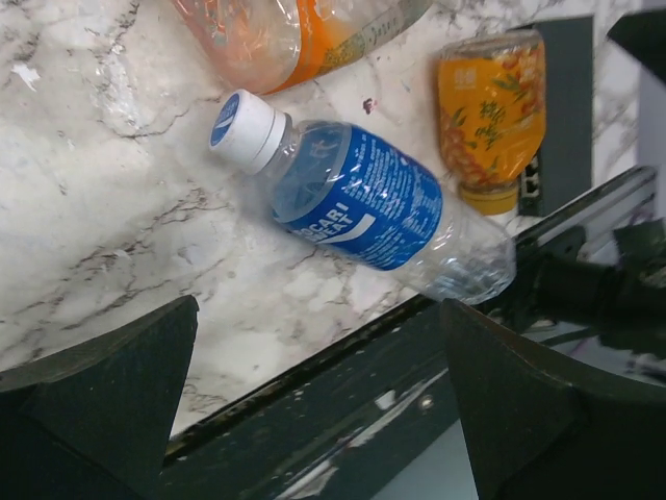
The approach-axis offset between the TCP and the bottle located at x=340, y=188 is five centimetres.
